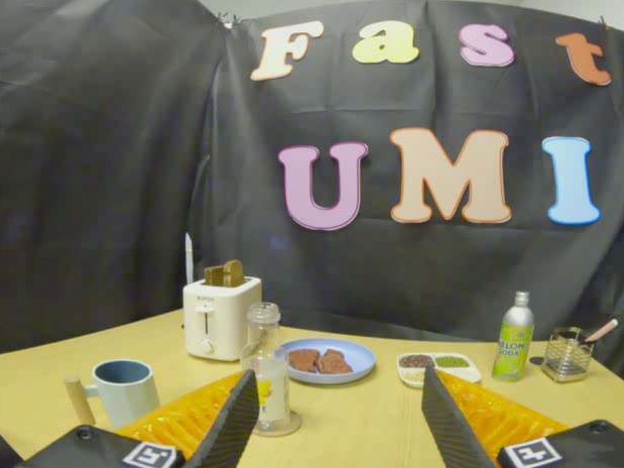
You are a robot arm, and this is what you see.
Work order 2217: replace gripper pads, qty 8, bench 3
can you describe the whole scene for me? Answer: Two gripper fingers with orange parts reach over a light wooden table set with kitchen items. On it are a mug, a toaster with bread, a clear bottle, a blue plate of brown food, a divided white dish, a green soda bottle and a wire basket. Colourful letters spelling Fast UMI hang on a dark backdrop behind.
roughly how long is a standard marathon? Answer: about 42.2 km
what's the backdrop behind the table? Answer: a black cloth or sheet
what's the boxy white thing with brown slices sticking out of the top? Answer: a toaster
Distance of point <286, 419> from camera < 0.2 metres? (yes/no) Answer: No.
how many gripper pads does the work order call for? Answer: 8
